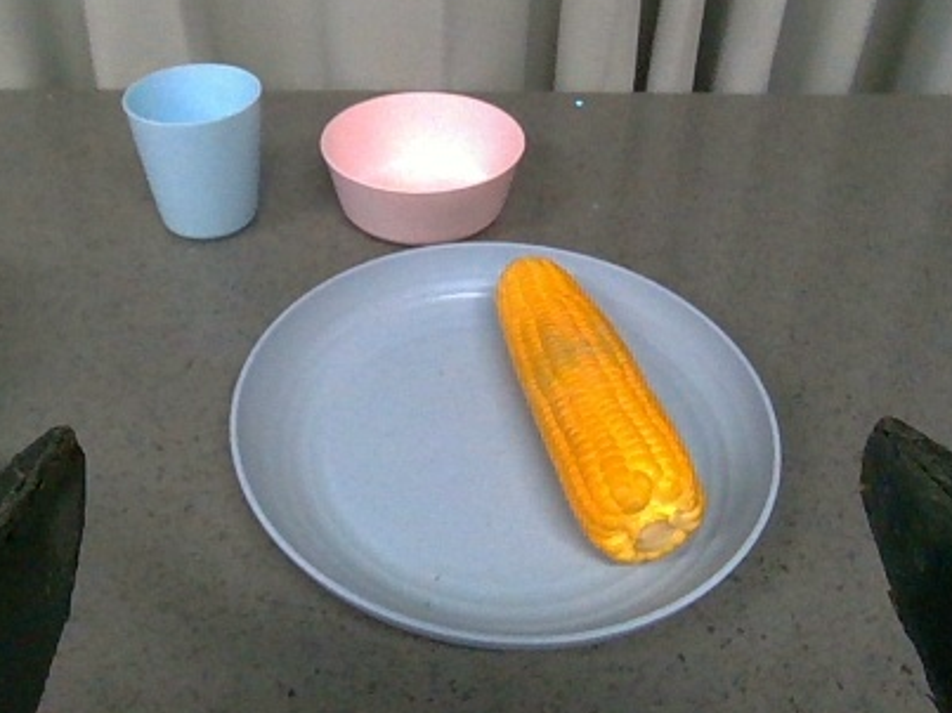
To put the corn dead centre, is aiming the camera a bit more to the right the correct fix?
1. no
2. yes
2
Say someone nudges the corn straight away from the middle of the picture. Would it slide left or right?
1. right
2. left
1
